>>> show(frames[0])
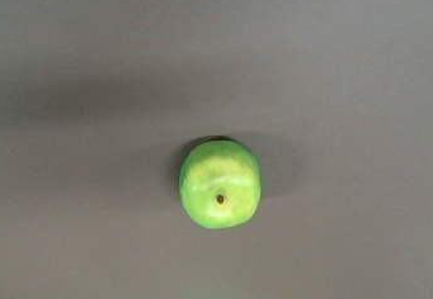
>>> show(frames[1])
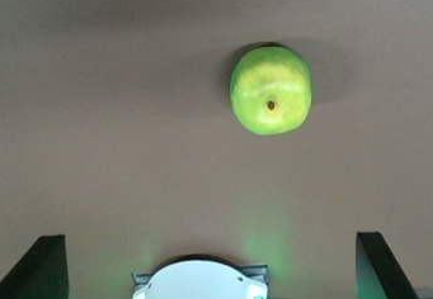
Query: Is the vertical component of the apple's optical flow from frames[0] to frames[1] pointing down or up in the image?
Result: up
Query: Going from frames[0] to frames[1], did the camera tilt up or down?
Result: down
